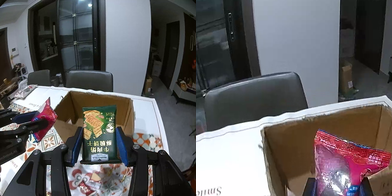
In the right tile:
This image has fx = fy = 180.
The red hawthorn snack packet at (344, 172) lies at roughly 0.103 m from the camera.
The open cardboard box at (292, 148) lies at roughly 0.328 m from the camera.
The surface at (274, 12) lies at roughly 1.146 m from the camera.
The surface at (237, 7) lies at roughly 1.157 m from the camera.
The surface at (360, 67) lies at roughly 3.030 m from the camera.
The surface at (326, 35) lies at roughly 1.281 m from the camera.
